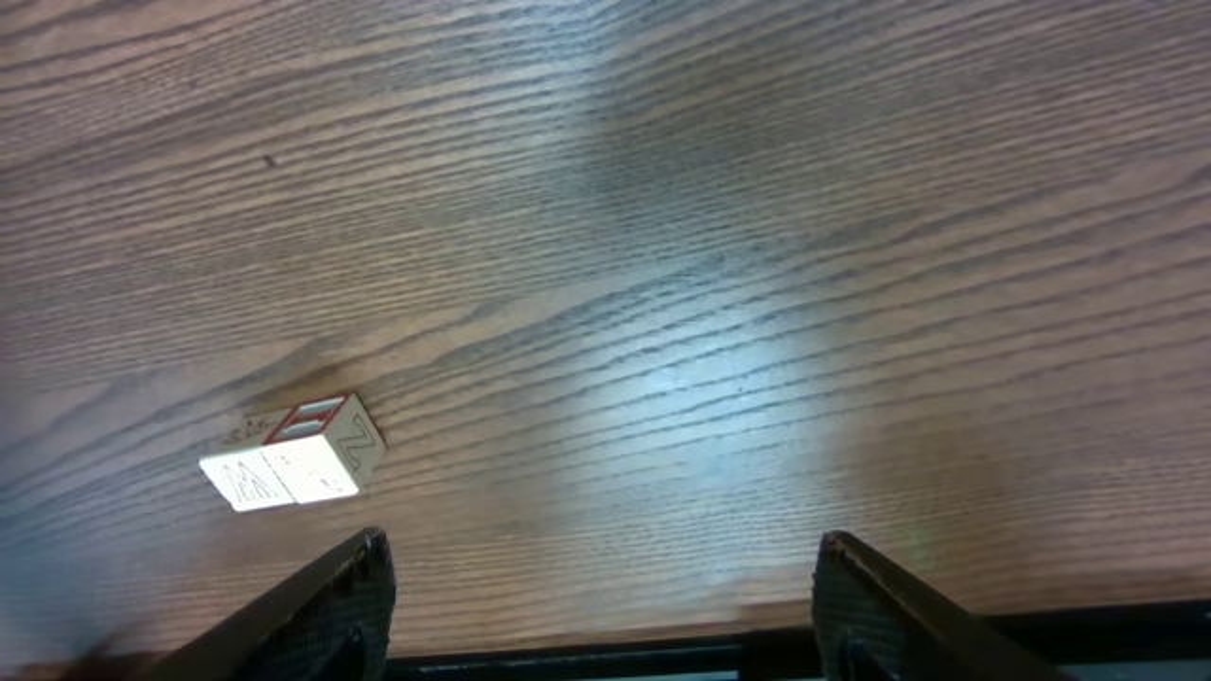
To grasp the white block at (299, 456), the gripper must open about 3.9cm.
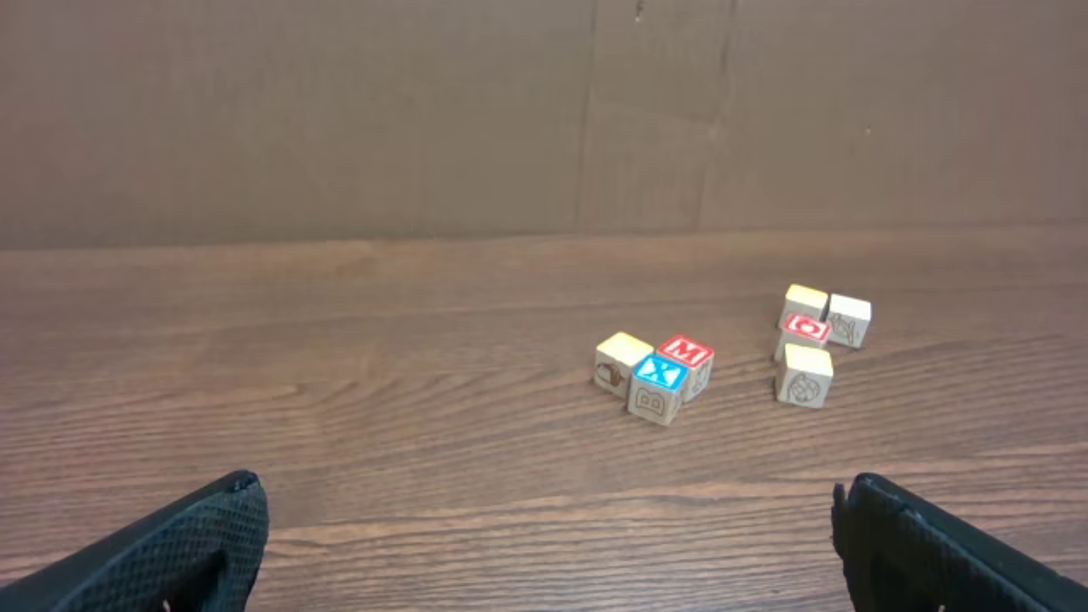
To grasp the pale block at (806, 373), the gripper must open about 3.3cm.
